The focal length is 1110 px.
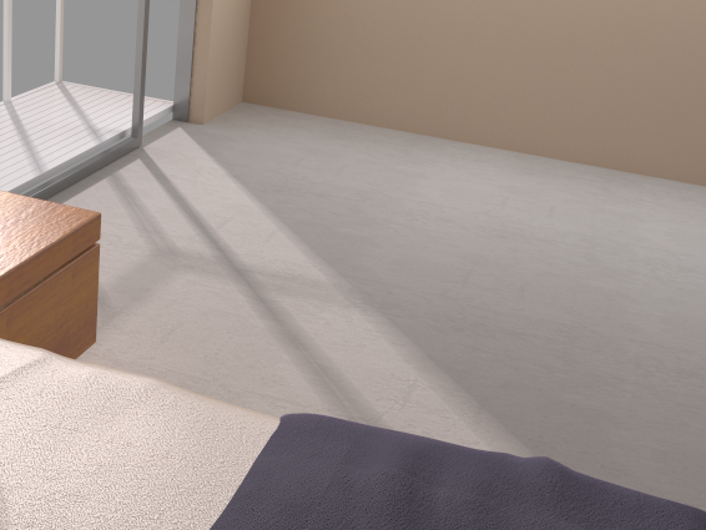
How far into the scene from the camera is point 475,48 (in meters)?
5.85

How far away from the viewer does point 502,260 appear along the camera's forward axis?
4.49 meters

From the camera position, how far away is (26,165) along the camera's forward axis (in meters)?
4.62

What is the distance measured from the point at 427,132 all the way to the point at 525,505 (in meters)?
4.40

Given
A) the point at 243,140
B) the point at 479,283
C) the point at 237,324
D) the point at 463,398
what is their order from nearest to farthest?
the point at 463,398
the point at 237,324
the point at 479,283
the point at 243,140

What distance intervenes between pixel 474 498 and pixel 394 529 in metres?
0.17

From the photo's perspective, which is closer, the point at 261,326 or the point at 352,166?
the point at 261,326

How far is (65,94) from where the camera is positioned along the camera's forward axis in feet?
18.8

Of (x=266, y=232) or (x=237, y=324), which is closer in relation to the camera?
(x=237, y=324)

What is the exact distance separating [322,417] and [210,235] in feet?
7.84

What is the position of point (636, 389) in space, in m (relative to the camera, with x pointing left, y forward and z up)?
(-0.89, 3.59, -0.39)

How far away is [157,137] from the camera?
5463 mm

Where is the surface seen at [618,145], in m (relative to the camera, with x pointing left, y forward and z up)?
(-1.35, 5.84, 0.62)

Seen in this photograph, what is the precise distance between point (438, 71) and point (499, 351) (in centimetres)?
258

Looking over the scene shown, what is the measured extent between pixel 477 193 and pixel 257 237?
130cm

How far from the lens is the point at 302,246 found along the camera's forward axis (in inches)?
172

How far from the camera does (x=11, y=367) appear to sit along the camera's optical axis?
2059 millimetres

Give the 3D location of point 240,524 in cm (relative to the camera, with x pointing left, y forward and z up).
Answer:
(17, 170, -40)

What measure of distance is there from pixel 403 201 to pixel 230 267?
1.19 metres

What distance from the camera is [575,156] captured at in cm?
591

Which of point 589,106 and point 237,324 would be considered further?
point 589,106

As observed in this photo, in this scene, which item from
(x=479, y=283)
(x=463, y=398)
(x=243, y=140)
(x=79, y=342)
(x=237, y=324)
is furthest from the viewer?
(x=243, y=140)

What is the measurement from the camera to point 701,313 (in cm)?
424
